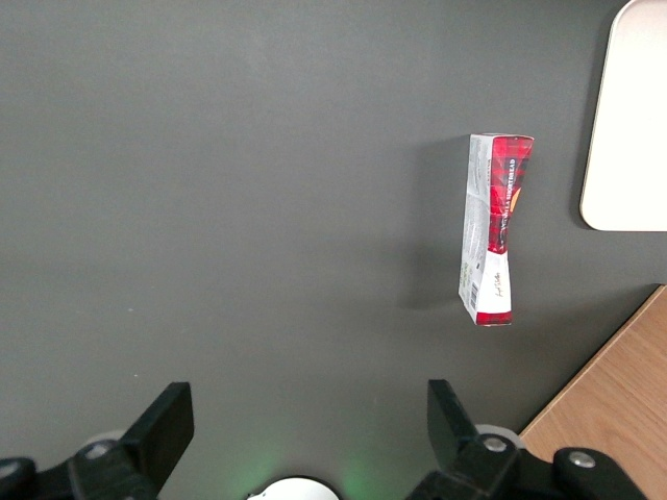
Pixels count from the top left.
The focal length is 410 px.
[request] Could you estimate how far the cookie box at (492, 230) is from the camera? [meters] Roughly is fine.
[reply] ~0.43 m
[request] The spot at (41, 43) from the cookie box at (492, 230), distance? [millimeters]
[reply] ~580 mm
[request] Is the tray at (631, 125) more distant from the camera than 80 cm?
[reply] No
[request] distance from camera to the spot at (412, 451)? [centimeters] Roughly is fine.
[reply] ~64 cm
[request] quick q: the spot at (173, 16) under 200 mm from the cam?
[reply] No
